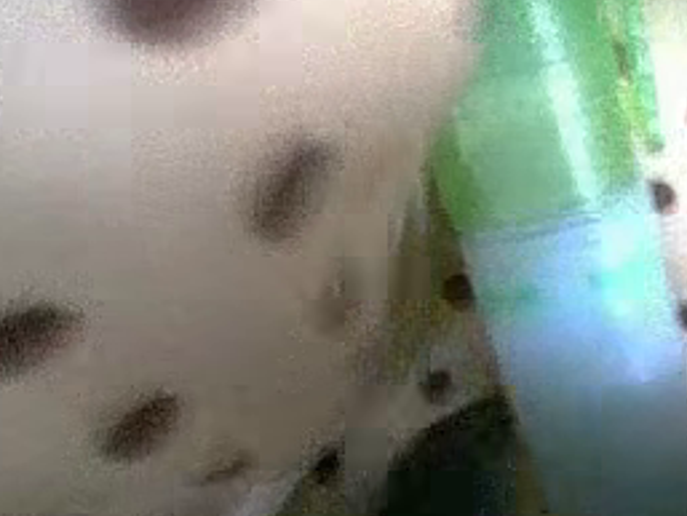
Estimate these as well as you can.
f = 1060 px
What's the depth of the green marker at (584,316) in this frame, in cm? Around 8.7 cm
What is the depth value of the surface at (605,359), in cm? Around 8.7 cm
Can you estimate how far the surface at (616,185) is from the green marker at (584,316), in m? Around 0.011 m
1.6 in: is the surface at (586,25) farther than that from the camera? Yes
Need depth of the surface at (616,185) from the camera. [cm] Around 8.4 cm
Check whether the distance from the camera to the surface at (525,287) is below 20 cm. Yes
